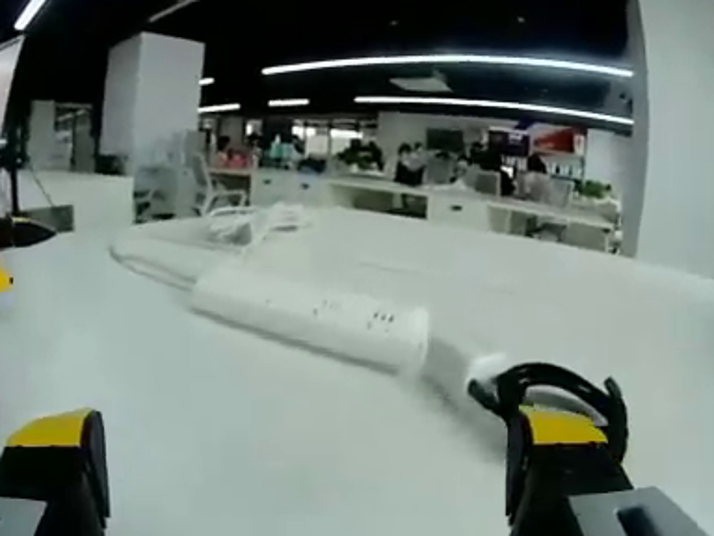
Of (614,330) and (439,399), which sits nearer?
(439,399)

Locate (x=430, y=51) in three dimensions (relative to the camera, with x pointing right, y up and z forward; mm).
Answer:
(976, 2633, 4270)

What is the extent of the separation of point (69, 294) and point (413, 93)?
5483 millimetres

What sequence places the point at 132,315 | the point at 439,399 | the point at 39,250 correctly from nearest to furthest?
the point at 439,399 → the point at 132,315 → the point at 39,250

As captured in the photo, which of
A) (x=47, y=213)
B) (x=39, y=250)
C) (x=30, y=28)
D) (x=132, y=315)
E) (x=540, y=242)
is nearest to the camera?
(x=132, y=315)

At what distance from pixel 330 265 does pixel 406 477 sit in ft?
1.317

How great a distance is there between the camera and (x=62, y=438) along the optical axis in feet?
0.231

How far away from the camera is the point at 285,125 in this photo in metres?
5.146

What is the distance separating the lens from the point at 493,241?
2.976 ft

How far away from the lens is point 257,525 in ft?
0.466

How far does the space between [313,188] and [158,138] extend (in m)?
2.498

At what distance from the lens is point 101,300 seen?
34.3cm

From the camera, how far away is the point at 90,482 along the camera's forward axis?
0.064 m

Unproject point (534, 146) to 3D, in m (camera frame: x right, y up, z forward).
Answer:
(2.403, 1.565, 4.688)

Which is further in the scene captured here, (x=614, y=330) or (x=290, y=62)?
(x=290, y=62)

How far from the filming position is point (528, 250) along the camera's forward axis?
0.821 meters

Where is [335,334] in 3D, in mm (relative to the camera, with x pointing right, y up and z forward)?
(-16, -50, 296)

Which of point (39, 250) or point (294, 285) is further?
point (39, 250)

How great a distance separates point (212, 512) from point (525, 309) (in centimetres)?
39.9

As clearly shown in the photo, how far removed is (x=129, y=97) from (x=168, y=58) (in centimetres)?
71.8

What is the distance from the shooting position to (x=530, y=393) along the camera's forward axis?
0.835 feet

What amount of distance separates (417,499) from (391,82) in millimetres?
5575

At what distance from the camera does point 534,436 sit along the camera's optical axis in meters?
0.090
